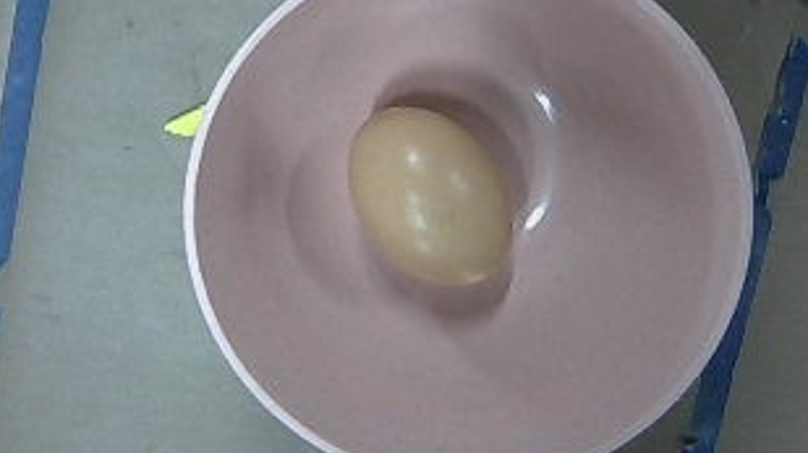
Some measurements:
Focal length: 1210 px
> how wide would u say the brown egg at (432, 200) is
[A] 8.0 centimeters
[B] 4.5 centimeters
B
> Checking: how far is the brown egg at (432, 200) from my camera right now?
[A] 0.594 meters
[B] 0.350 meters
B
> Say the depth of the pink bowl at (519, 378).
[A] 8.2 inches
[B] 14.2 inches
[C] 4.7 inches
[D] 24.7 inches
B
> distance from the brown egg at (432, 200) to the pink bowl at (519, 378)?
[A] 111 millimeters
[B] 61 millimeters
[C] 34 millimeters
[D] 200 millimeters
B
